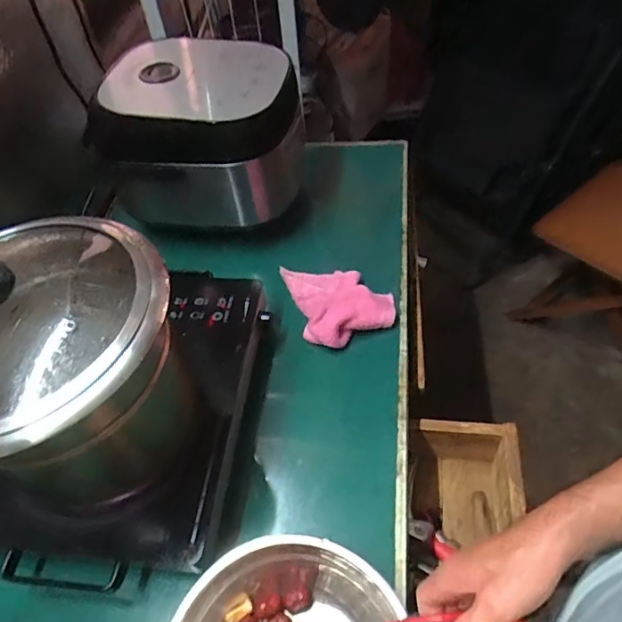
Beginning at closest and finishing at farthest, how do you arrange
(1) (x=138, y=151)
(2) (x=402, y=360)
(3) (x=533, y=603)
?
1. (3) (x=533, y=603)
2. (2) (x=402, y=360)
3. (1) (x=138, y=151)

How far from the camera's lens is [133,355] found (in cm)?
41.1

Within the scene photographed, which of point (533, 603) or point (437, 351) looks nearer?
point (533, 603)

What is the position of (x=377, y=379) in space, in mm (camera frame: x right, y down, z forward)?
(97, 100, 725)

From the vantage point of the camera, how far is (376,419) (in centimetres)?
68.5

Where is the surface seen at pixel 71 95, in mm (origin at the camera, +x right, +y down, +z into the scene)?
(-407, -366, 843)

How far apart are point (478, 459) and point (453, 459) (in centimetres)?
3.8

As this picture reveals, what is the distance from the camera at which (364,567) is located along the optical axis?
1.581 ft

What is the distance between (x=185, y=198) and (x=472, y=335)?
1030 millimetres

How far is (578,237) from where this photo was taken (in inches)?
54.05

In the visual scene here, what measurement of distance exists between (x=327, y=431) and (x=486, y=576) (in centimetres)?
32.4

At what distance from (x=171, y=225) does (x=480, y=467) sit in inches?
26.31

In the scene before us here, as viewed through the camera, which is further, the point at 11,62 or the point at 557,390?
the point at 557,390

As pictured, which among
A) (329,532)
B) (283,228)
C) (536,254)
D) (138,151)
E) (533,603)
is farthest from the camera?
(536,254)

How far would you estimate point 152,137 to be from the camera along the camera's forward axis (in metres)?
0.771

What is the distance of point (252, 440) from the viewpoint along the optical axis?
638 mm

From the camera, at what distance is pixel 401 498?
590 millimetres

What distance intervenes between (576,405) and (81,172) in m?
1.475

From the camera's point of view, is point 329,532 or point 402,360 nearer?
point 329,532

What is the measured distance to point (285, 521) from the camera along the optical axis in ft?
1.951

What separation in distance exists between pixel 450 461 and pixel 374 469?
196 millimetres

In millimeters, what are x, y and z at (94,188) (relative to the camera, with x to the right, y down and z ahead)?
(-380, -215, 868)

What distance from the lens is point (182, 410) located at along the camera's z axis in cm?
60.0
